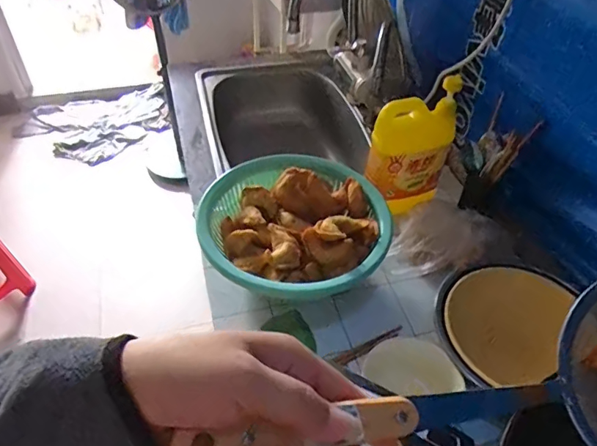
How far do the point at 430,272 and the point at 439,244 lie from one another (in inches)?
1.83

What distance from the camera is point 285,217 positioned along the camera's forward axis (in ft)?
2.392

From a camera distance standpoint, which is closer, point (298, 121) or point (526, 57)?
point (526, 57)

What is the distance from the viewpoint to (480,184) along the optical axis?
2.573 feet

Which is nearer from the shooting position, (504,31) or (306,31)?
(504,31)

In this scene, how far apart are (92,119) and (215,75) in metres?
1.414

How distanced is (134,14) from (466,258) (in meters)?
1.490

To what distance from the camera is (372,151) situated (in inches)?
31.33

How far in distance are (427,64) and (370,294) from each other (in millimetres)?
564

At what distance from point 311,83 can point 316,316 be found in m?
0.700

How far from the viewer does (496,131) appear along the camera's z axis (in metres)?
0.773

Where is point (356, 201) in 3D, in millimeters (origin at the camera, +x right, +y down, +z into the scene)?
(92, -34, 755)

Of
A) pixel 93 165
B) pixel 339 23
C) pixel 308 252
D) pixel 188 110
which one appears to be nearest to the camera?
pixel 308 252

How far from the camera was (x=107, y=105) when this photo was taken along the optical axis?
7.634ft

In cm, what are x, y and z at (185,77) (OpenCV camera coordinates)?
(-28.5, -36.7, 120.1)

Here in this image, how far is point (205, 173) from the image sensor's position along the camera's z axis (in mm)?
989

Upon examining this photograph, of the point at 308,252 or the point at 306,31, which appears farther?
the point at 306,31

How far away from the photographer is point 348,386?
0.251 metres

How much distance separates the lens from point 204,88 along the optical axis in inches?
45.36

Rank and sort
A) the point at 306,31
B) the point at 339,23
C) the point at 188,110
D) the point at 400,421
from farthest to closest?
the point at 306,31 > the point at 339,23 > the point at 188,110 > the point at 400,421

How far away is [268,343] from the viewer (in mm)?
229

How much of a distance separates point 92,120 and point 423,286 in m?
2.076

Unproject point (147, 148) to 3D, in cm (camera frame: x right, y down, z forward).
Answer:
(-68.1, -33.8, 215.5)
